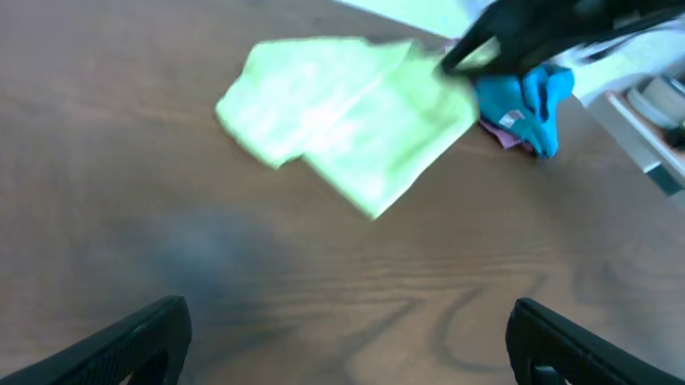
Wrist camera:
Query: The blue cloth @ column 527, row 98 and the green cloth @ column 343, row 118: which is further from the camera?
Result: blue cloth
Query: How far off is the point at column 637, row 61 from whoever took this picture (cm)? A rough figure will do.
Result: 109
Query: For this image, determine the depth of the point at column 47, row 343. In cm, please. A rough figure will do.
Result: 18
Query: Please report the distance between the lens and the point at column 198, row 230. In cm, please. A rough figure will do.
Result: 25
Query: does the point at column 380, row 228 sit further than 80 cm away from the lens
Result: no
